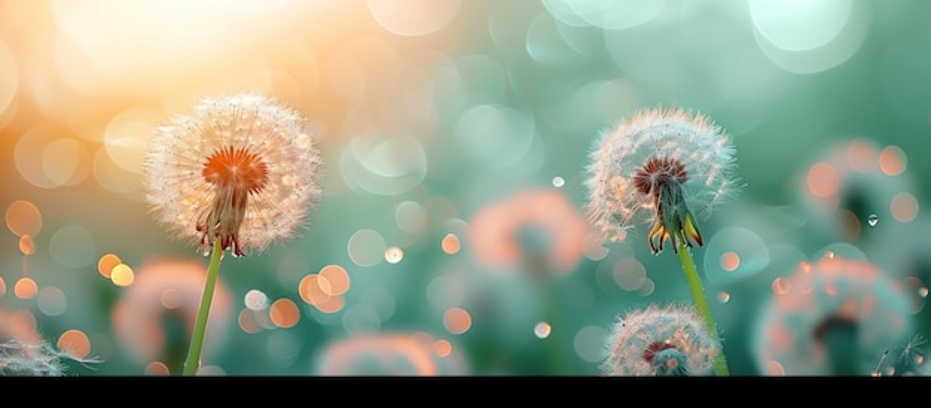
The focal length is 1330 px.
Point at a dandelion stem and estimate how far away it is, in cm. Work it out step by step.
Position in the image: (701, 301)
Edges: (678, 231), (725, 375)
Size in pixels = sqrt((725 - 678)**2 + (375 - 231)**2) = 151 px
True size ~ 3.8 cm
Distance = focal length * true size / size in pixels = 1330 * 3.8 / 151 = 33.5 cm
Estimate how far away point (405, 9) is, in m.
0.37
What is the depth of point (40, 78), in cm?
37.1
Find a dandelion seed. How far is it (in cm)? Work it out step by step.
Position in the image: (232, 173)
Edges: (146, 186), (320, 160)
Size in pixels = sqrt((320 - 146)**2 + (186 - 160)**2) = 176 px
True size ~ 4.6 cm
Distance = focal length * true size / size in pixels = 1330 * 4.6 / 176 = 34.8 cm
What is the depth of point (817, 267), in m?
0.36
